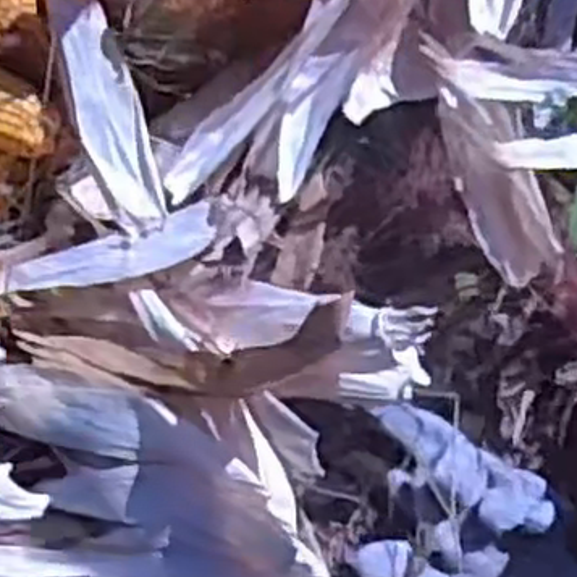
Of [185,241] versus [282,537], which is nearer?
[282,537]

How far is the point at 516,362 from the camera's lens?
2.468 feet

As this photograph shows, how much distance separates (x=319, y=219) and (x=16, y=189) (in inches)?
8.37

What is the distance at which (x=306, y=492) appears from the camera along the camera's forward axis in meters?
0.72

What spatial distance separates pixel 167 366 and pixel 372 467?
0.15 metres

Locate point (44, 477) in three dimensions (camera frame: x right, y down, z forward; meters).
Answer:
(-0.163, 0.126, 0.748)

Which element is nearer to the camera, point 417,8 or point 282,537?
point 282,537

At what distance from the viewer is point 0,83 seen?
0.75 metres

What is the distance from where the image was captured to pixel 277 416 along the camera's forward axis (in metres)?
0.69

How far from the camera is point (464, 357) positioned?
2.419 ft

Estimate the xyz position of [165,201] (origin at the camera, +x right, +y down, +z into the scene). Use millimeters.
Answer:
(-80, -57, 736)

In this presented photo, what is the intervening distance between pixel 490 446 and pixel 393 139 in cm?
20.8

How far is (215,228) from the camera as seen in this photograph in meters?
0.73

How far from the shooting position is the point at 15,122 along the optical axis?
0.74 meters

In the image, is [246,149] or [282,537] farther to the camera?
[246,149]

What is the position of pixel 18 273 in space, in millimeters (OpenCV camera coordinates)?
(-175, -9, 725)

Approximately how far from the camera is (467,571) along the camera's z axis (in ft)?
2.26

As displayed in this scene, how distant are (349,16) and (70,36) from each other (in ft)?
0.58

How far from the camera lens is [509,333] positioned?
29.01 inches

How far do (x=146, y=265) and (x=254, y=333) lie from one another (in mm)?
86

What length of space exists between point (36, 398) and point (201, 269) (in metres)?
0.14
